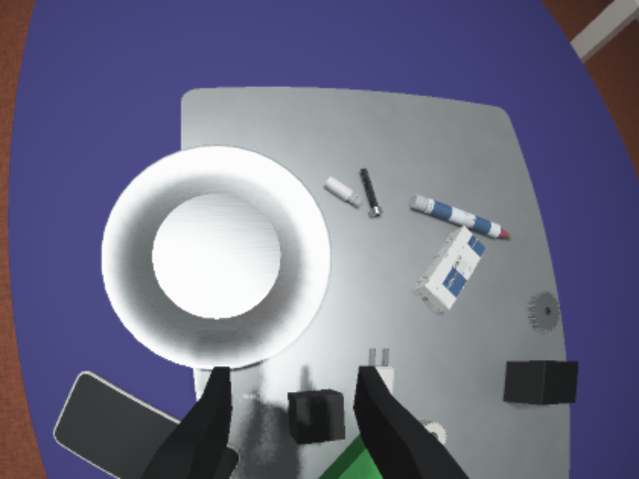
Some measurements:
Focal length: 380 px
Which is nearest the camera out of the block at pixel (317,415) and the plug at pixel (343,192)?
the block
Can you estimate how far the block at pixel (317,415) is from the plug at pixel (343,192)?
194 mm
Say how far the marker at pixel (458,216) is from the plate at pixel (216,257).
239 mm
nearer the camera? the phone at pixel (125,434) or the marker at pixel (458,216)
the phone
